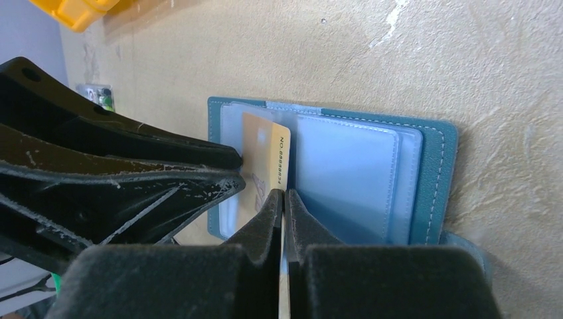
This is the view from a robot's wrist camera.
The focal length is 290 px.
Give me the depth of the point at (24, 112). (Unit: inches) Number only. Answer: 5.4
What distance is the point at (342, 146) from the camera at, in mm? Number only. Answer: 126
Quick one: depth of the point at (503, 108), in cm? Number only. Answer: 8.9
